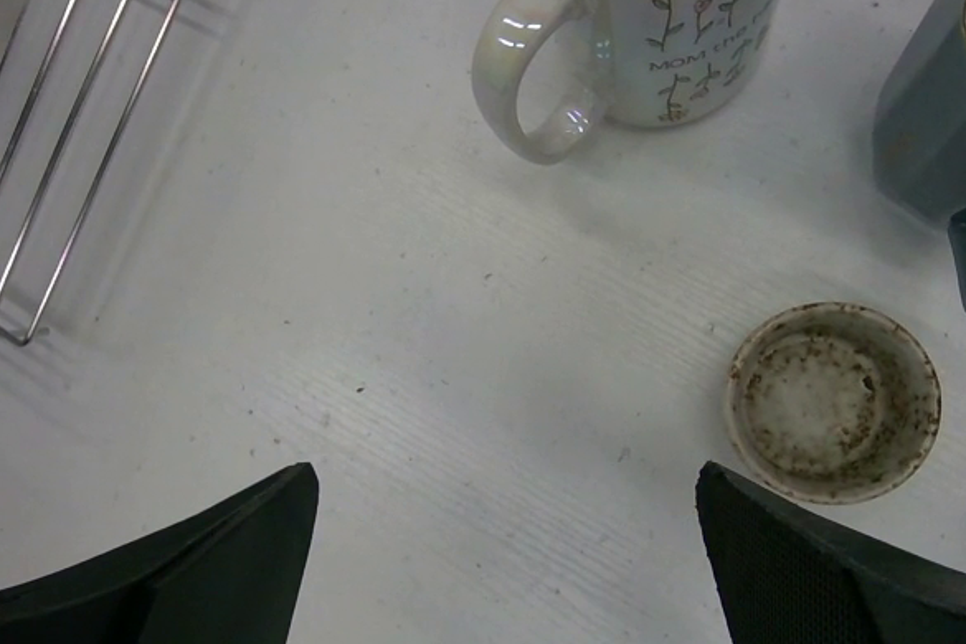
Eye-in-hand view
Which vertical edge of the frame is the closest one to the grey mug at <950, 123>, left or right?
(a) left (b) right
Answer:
b
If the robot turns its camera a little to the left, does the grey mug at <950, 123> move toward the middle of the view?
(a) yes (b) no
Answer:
b
